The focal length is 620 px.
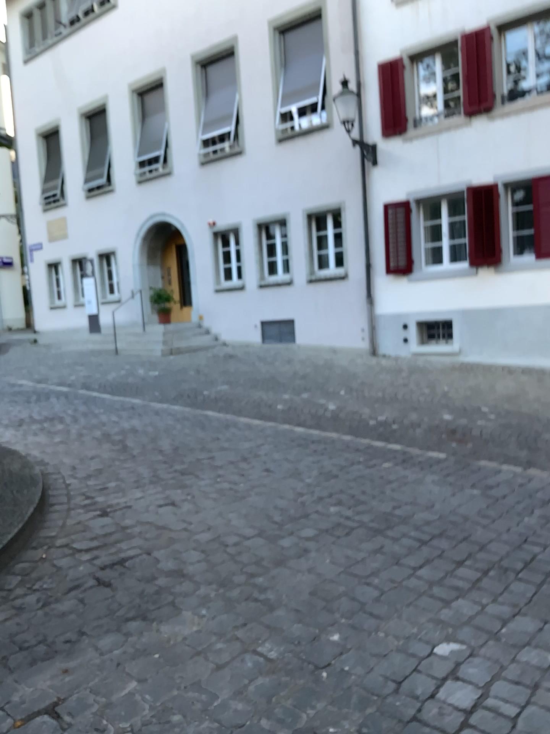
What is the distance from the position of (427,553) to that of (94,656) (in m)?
1.74

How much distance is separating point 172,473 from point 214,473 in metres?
0.32

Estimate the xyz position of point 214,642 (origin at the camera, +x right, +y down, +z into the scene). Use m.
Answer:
(-0.22, 1.07, 2.33)

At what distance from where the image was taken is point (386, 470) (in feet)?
16.0

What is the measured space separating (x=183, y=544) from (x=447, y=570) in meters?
1.34

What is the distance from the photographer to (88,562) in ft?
9.86

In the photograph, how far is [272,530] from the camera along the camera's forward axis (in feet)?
11.5

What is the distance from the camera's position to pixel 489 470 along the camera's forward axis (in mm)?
4816

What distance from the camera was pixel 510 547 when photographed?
3297mm

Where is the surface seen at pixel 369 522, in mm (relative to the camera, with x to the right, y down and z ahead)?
(568, 966, 3666)

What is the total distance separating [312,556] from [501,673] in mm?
1145

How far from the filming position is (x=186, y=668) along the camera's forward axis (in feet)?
7.12

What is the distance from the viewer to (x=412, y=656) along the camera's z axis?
227 centimetres

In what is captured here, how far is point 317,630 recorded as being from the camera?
7.97ft

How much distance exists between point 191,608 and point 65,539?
103 cm

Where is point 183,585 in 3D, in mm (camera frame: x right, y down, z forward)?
(-408, 1019, 2787)

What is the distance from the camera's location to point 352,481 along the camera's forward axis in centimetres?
455
